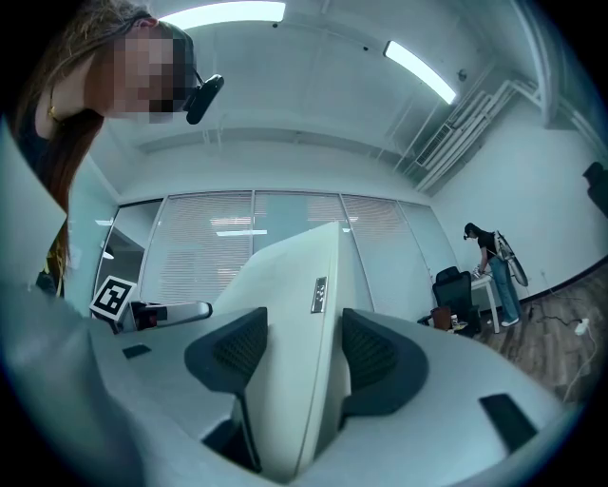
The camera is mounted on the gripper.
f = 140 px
> what is distance of the spot at pixel (311,113) to the camera
(in feet)
About 5.5 feet
> quick check: the spot at pixel (275,220) or the spot at pixel (299,148) closer to cam?
The spot at pixel (275,220)
> So how far away from us is the spot at pixel (302,167) in this picture? (in feet)
About 6.3 feet
> Where along the depth axis is the spot at pixel (391,151), counting from the camera? (in feet)
About 7.3 feet
> Checking: how far is the spot at pixel (184,230) from my camera right now? (in feet)
About 4.0 feet
> What's the distance from my viewpoint to the spot at pixel (371,262)? (in feet)
About 4.8 feet
> Let me check the distance from the spot at pixel (311,113) to the spot at pixel (302,167). (in feet)
About 2.8 feet
